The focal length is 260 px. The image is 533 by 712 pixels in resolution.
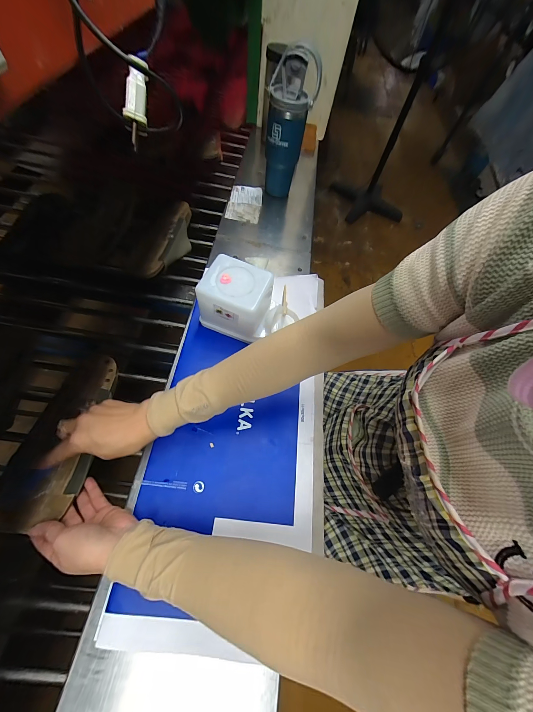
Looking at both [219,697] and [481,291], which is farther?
[219,697]

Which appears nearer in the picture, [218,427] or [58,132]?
[218,427]

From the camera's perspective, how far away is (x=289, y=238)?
0.665 metres

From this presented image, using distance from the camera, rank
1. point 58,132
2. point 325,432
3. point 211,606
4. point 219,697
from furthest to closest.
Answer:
point 58,132 → point 325,432 → point 219,697 → point 211,606

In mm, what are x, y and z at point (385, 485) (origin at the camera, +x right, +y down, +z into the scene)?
(161, 175, 356)

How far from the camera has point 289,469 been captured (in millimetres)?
406

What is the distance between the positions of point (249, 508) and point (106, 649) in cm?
20.9

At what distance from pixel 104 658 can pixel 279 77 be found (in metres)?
1.010

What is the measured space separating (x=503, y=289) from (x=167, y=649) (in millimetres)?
493

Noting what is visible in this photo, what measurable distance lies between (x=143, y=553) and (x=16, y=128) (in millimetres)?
1264

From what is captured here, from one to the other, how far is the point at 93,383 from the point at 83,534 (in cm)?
23.8

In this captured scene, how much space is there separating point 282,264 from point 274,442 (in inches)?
16.19

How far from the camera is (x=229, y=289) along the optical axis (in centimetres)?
43.2

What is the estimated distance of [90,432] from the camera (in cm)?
32.4

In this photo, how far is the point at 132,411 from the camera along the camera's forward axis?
346mm

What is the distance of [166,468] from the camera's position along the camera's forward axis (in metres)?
0.394

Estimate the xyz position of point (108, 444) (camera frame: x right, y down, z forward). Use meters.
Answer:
(-0.193, 0.107, 0.325)

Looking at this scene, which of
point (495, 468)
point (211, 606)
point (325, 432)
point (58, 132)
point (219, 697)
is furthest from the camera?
point (58, 132)

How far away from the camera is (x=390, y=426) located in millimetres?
380

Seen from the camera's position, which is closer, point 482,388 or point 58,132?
point 482,388

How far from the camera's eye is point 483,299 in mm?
188

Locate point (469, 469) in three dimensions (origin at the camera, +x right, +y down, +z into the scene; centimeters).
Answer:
(15.6, 8.6, 20.0)

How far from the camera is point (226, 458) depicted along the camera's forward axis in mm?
405
